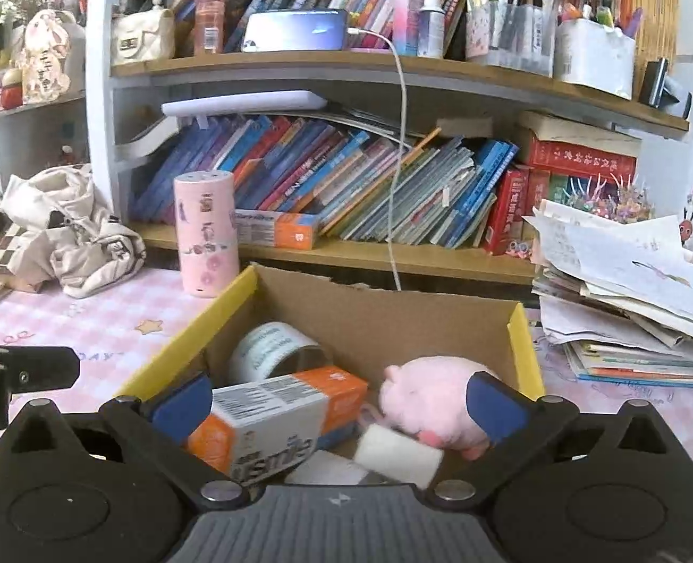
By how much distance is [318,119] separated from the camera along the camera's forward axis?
0.570 meters

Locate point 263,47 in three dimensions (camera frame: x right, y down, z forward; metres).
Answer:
(-0.118, -0.339, 0.493)

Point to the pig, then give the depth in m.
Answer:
(430, 395), 0.274 m

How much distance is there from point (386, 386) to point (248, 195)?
1.408ft

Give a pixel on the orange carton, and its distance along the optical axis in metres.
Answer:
(271,421), 0.220 metres

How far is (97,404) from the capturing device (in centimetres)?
32.5

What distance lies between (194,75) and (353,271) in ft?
1.432

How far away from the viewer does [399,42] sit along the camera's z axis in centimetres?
47.2

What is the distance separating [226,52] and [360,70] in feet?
0.680

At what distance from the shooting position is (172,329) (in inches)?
17.95

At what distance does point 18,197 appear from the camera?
46.3 centimetres

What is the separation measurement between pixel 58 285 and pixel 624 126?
978 mm

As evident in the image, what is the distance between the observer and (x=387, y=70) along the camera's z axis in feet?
1.767

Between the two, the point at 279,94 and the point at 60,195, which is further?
the point at 60,195

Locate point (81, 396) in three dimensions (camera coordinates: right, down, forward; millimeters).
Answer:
(-271, 119, 330)

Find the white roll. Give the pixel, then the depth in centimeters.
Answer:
(398, 456), 23.8 centimeters

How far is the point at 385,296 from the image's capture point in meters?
0.331

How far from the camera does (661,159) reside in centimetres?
48.1

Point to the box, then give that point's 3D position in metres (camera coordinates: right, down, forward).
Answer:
(523, 347), at (0.128, 0.048, 0.265)

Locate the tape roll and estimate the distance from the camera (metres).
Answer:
[271, 350], 0.302 metres

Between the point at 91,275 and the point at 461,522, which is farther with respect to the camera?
the point at 91,275

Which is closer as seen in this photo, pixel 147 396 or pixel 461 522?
pixel 461 522
